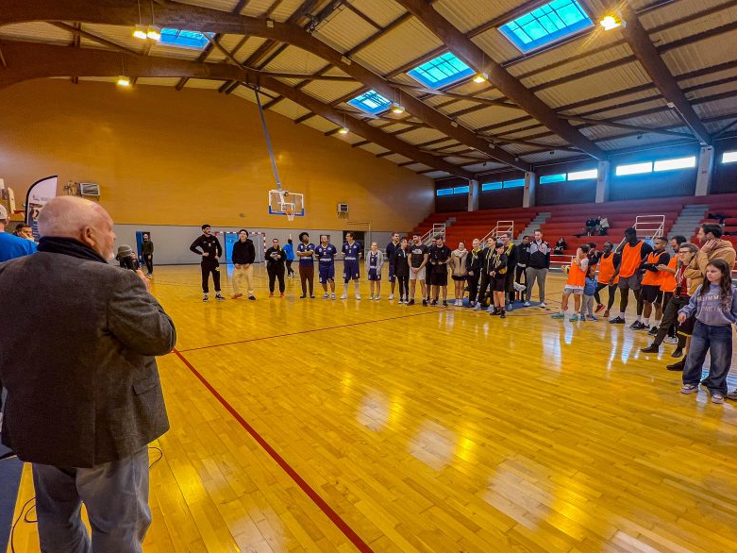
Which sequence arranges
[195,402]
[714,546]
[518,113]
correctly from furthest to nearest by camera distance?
[518,113] → [195,402] → [714,546]

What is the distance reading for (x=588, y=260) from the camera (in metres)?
6.43

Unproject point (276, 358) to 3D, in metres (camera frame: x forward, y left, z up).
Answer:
(4.78, 1.12, -1.05)

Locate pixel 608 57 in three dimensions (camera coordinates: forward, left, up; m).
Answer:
(11.06, -7.19, 6.49)

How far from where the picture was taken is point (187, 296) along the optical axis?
994 centimetres

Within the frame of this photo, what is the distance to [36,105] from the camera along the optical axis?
16154mm

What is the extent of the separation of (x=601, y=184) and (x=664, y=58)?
8.97 meters

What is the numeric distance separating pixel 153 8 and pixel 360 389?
1194 cm

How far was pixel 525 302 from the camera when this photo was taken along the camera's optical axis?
8.42 meters

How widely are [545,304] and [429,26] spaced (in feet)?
25.8

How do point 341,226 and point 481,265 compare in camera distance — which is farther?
point 341,226

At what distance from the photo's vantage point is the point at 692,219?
14.7m

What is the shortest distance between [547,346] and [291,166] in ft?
63.3

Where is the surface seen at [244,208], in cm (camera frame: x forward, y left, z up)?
(2045, 624, 343)

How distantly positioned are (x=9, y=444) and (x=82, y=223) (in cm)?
73

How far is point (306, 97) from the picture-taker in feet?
60.1

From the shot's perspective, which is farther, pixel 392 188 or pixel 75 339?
pixel 392 188

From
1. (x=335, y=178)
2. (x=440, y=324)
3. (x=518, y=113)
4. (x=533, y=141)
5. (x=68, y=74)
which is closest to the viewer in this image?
(x=440, y=324)

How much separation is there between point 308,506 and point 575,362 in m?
3.66

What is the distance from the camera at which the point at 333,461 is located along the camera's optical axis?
246 centimetres

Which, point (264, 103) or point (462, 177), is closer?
point (264, 103)

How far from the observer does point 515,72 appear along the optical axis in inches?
502

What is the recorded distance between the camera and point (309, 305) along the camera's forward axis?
8.68 metres
